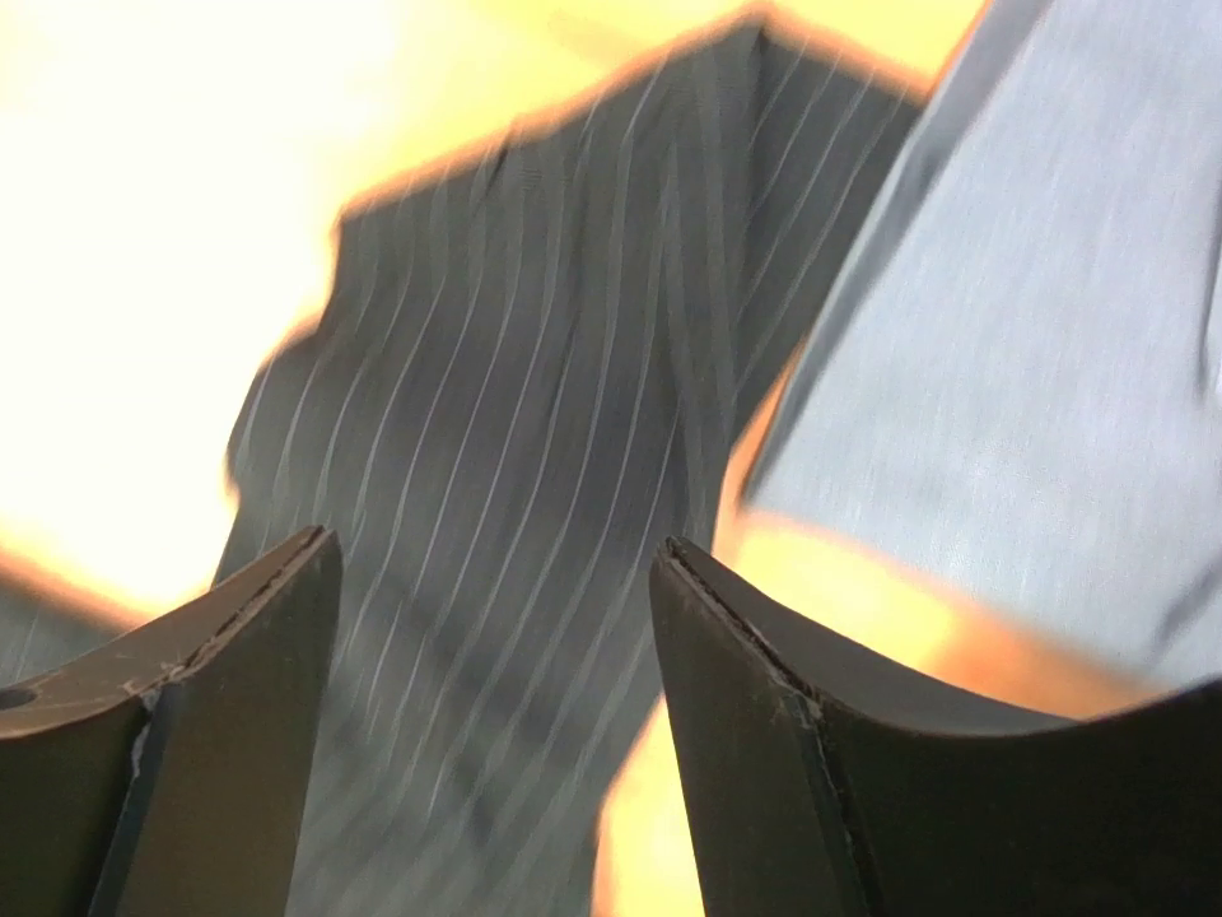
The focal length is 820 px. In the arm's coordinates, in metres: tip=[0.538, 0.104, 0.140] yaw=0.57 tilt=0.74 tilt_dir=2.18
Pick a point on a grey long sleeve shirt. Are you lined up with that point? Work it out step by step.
Grey long sleeve shirt: at (1068, 345)
Going straight down, the gripper lands at: (510, 456)
Offset right in the picture ~ 0.157 m
Offset up in the picture ~ 0.036 m
Picture right, in the arm's axes = (cos(yaw), sin(yaw)) = (cos(0.57), sin(0.57)) = (0.842, 0.540)
Picture up, in the arm's axes = (-sin(yaw), cos(yaw)) = (-0.540, 0.842)
Move = offset right * picture right + offset up * picture up = 0.157 * (0.842, 0.540) + 0.036 * (-0.540, 0.842) = (0.113, 0.115) m
Goal = tip + move = (0.538, 0.104) + (0.113, 0.115) = (0.651, 0.219) m
Distance to move = sqrt(0.113**2 + 0.115**2) = 0.161 m
Lined up (within 0.02 m)? 0.161 >= 0.02, so no
